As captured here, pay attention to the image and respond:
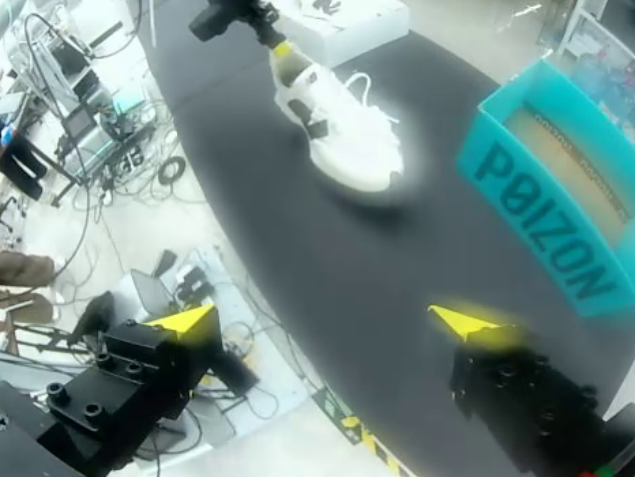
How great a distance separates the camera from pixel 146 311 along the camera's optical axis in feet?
3.06

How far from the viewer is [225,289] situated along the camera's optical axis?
3.747 feet

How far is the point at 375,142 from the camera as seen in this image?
0.37m

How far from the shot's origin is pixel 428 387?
0.37 meters

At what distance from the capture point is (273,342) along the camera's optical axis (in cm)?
105.7

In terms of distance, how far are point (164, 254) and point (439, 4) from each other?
3.08 m

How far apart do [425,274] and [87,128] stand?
6.856 feet

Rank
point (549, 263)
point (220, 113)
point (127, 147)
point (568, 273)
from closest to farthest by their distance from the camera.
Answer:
1. point (568, 273)
2. point (549, 263)
3. point (220, 113)
4. point (127, 147)

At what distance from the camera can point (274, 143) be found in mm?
549

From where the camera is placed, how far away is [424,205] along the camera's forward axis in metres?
0.47

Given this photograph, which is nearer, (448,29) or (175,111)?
(175,111)

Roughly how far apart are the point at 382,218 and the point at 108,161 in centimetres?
203.3

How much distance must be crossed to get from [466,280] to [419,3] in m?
2.81

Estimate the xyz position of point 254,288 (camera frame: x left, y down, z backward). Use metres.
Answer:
(0.262, 0.209, -1.165)

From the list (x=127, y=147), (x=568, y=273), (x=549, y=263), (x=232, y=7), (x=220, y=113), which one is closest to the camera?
(x=232, y=7)

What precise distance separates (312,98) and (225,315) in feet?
3.17

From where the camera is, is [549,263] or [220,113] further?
[220,113]

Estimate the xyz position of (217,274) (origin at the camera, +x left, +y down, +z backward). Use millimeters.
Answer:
(426, 160, -1174)

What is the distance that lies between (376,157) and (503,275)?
0.29 m

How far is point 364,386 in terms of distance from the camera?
38.8 centimetres

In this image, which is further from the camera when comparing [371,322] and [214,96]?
[214,96]

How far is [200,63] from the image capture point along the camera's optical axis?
700 millimetres

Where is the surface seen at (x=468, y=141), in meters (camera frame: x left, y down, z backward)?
(-0.245, -0.153, -0.401)
